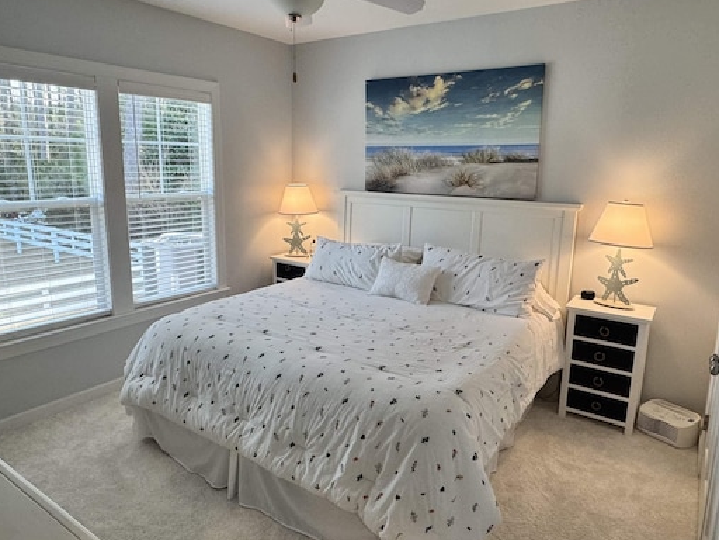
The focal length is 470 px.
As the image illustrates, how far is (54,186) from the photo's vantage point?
9.67ft

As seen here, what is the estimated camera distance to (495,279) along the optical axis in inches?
124

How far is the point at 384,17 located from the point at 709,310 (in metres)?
2.98

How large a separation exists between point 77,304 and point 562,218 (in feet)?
11.1

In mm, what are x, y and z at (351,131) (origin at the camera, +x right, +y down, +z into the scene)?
(-69, -1251, 4183)

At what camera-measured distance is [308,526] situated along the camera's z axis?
2.12 m

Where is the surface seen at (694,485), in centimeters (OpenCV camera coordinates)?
(176, 113, 248)

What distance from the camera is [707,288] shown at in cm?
289

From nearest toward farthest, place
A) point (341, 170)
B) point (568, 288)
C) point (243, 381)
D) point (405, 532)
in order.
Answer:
point (405, 532) → point (243, 381) → point (568, 288) → point (341, 170)

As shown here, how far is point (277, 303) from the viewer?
10.3ft

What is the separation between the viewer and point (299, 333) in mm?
2590

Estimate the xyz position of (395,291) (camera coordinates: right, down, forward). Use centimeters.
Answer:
(26, 15, 333)

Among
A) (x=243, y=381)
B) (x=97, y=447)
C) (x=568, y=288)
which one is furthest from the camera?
(x=568, y=288)

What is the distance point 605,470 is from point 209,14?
400 cm

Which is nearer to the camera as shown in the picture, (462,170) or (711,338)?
(711,338)

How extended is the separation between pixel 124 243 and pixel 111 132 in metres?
0.77

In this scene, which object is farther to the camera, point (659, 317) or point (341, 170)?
point (341, 170)

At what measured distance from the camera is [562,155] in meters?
3.26

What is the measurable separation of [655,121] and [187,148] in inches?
131

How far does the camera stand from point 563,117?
321cm

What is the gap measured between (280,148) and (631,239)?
3.08m

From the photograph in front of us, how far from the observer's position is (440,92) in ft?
11.8

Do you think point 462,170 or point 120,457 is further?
point 462,170
